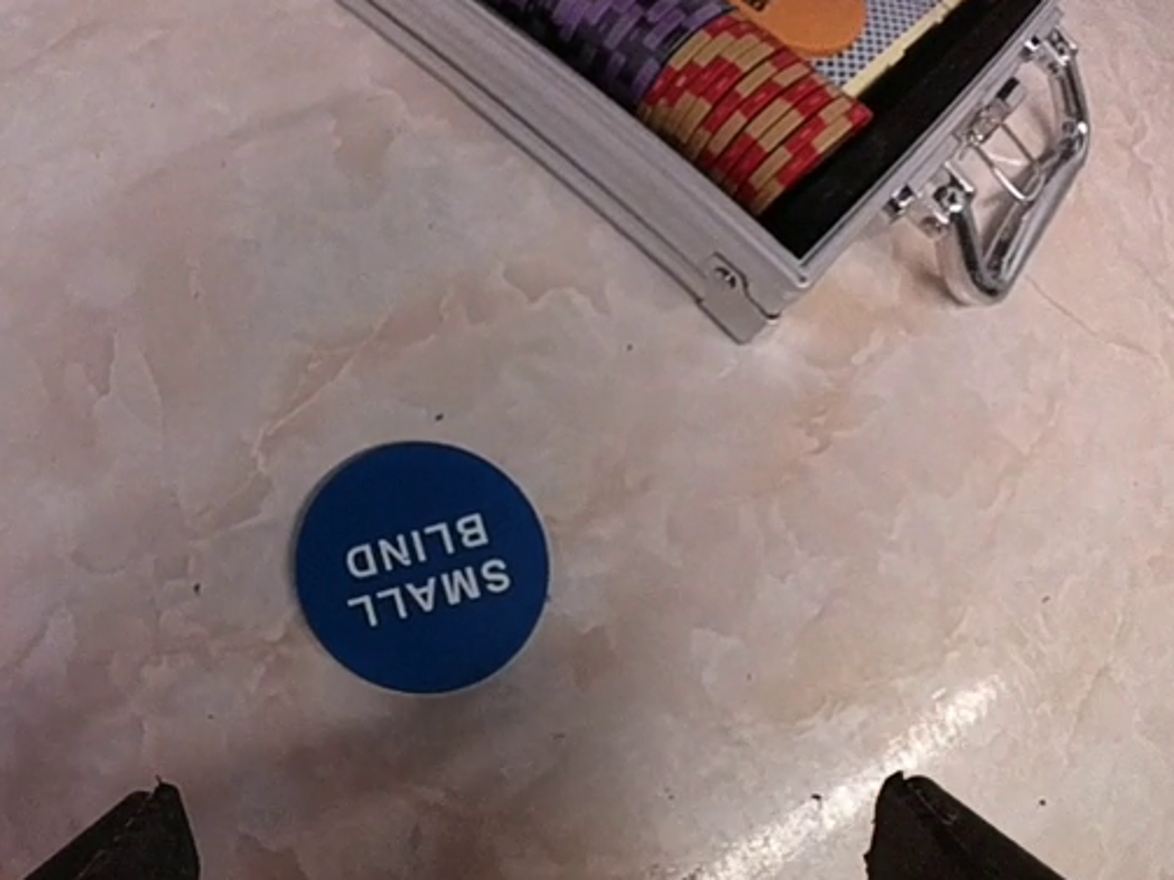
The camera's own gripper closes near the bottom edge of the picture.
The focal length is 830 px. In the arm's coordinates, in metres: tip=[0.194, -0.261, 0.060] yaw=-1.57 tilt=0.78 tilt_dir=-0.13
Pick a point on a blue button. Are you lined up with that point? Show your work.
Blue button: pixel (418, 559)
Where the gripper would land if lowered straight down: (489, 791)
Error right in the image ≈ -0.013 m
Error up in the image ≈ 0.045 m
Image right, in the arm's axes = (cos(yaw), sin(yaw)) = (cos(-1.57), sin(-1.57)) = (0.001, -1.000)
Image up, in the arm's axes = (-sin(yaw), cos(yaw)) = (1.000, 0.001)
Move = error right * image right + error up * image up = -0.013 * (0.001, -1.000) + 0.045 * (1.000, 0.001) = (0.045, 0.013) m
Goal = tip + move = (0.194, -0.261) + (0.045, 0.013) = (0.239, -0.248) m
Length of the move = sqrt(0.045^2 + 0.013^2) = 0.047 m
Lined up (within 0.02 m)? 0.047 >= 0.02, so no
